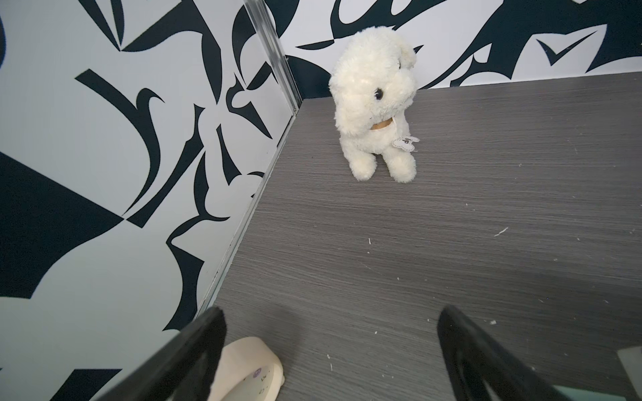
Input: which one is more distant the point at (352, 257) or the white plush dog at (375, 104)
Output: The point at (352, 257).
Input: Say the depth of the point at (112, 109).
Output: About 30.0 cm.
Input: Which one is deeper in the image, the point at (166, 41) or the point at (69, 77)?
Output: The point at (166, 41).
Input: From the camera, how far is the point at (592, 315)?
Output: About 25.0 cm.
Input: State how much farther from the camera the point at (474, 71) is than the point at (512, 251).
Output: About 20.6 cm.
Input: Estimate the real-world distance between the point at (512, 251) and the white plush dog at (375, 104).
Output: About 26.3 cm.
